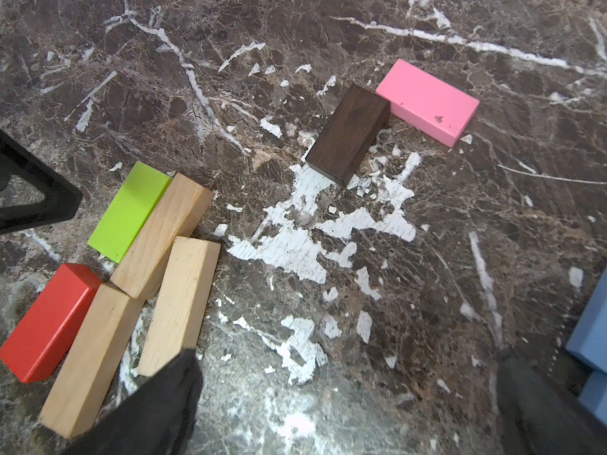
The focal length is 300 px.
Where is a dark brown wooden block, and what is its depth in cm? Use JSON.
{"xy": [339, 149], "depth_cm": 19.3}
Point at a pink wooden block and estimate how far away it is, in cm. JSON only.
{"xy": [429, 104], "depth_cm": 19.3}
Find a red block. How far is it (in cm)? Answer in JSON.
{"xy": [39, 342], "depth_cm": 18.5}
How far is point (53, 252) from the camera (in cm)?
21.9
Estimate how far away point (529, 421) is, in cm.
7.9
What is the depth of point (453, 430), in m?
0.157
